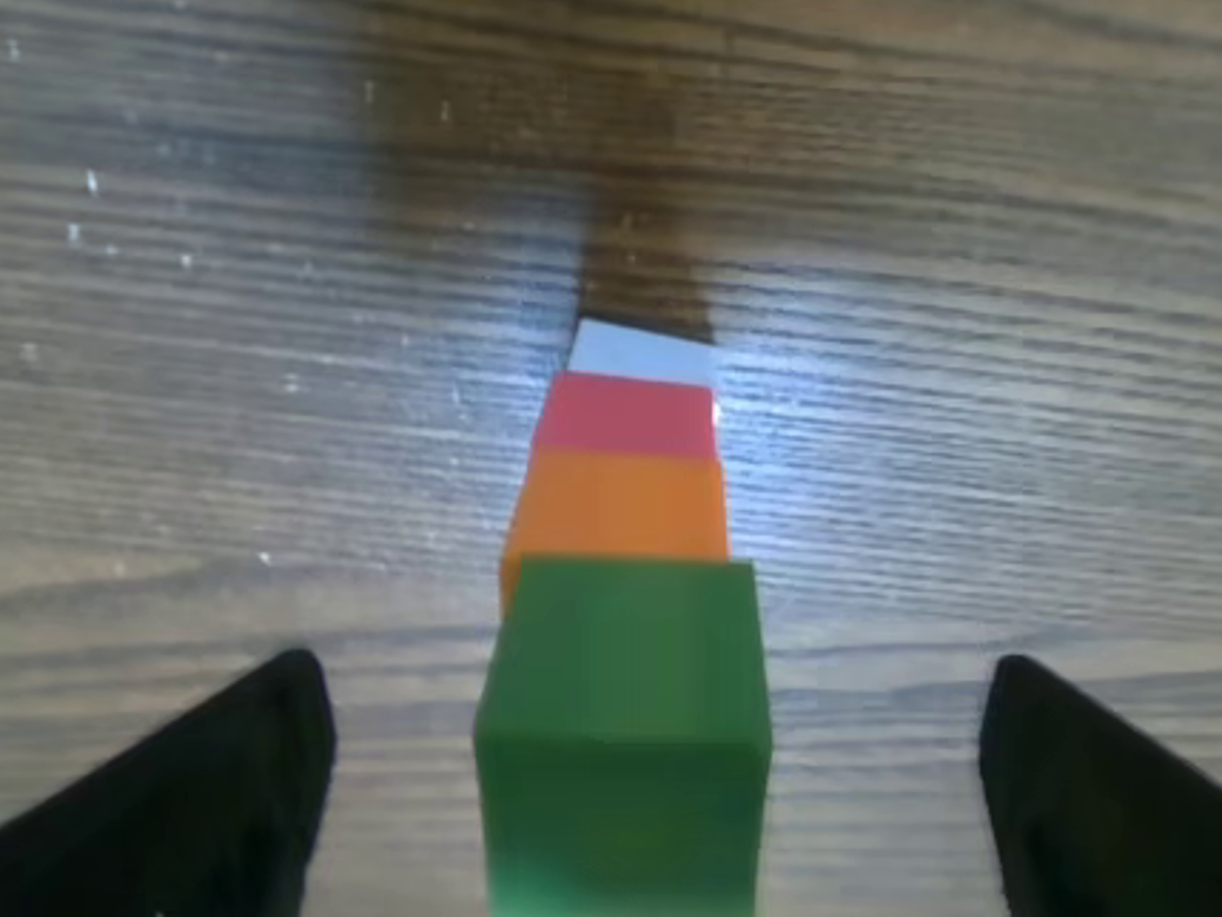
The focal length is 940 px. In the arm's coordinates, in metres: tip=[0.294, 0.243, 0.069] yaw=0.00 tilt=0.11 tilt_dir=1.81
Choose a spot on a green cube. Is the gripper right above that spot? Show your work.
Green cube: at (625, 704)
Spot straight below the gripper: (656, 700)
Gap right in the picture ≈ -0.003 m
Gap up in the picture ≈ 0.006 m
Picture right, in the arm's axes = (cos(yaw), sin(yaw)) = (cos(0.00), sin(0.00)) = (1.000, 0.000)
Picture up, in the arm's axes = (-sin(yaw), cos(yaw)) = (0.000, 1.000)
Move = gap right · picture right + gap up · picture up = -0.003 · (1.000, 0.000) + 0.006 · (0.000, 1.000) = (-0.003, 0.006) m
New position = tip + move = (0.294, 0.243) + (-0.003, 0.006) = (0.291, 0.249) m
Length of the move = √((-0.003)² + 0.006²) = 0.007 m
Lined up (within 0.02 m)? 0.007 < 0.02, so yes
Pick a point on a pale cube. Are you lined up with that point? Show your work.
Pale cube: at (645, 351)
Spot straight below the gripper: (656, 700)
Gap right in the picture ≈ -0.005 m
Gap up in the picture ≈ 0.012 m
Picture right, in the arm's axes = (cos(yaw), sin(yaw)) = (cos(0.00), sin(0.00)) = (1.000, 0.000)
Picture up, in the arm's axes = (-sin(yaw), cos(yaw)) = (0.000, 1.000)
Move = gap right · picture right + gap up · picture up = -0.005 · (1.000, 0.000) + 0.012 · (0.000, 1.000) = (-0.005, 0.012) m
New position = tip + move = (0.294, 0.243) + (-0.005, 0.012) = (0.289, 0.255) m
Length of the move = √((-0.005)² + 0.012²) = 0.013 m
Lined up (within 0.02 m)? 0.013 < 0.02, so yes
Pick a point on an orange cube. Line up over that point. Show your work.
Orange cube: at (625, 505)
Spot straight below the gripper: (656, 700)
Gap right in the picture ≈ -0.005 m
Gap up in the picture ≈ 0.010 m
Picture right, in the arm's axes = (cos(yaw), sin(yaw)) = (cos(0.00), sin(0.00)) = (1.000, 0.000)
Picture up, in the arm's axes = (-sin(yaw), cos(yaw)) = (0.000, 1.000)
Move = gap right · picture right + gap up · picture up = -0.005 · (1.000, 0.000) + 0.010 · (0.000, 1.000) = (-0.005, 0.010) m
New position = tip + move = (0.294, 0.243) + (-0.005, 0.010) = (0.289, 0.253) m
Length of the move = √((-0.005)² + 0.010²) = 0.011 m
Lined up before the move (within 0.02 m)? 0.011 < 0.02, so yes
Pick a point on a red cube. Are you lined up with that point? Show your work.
Red cube: at (633, 420)
Spot straight below the gripper: (656, 700)
Gap right in the picture ≈ -0.005 m
Gap up in the picture ≈ 0.013 m
Picture right, in the arm's axes = (cos(yaw), sin(yaw)) = (cos(0.00), sin(0.00)) = (1.000, 0.000)
Picture up, in the arm's axes = (-sin(yaw), cos(yaw)) = (0.000, 1.000)
Move = gap right · picture right + gap up · picture up = -0.005 · (1.000, 0.000) + 0.013 · (0.000, 1.000) = (-0.005, 0.013) m
New position = tip + move = (0.294, 0.243) + (-0.005, 0.013) = (0.289, 0.256) m
Length of the move = √((-0.005)² + 0.013²) = 0.014 m
Lined up (within 0.02 m)? 0.014 < 0.02, so yes
